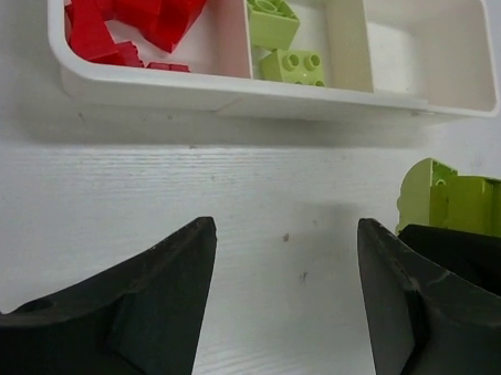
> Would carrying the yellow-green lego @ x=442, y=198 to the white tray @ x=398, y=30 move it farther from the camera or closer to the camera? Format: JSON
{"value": "farther"}
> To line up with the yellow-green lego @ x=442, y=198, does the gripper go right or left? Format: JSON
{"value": "right"}
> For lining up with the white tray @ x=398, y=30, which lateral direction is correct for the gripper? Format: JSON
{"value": "right"}
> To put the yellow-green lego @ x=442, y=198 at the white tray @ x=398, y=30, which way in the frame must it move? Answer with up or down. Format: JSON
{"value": "up"}
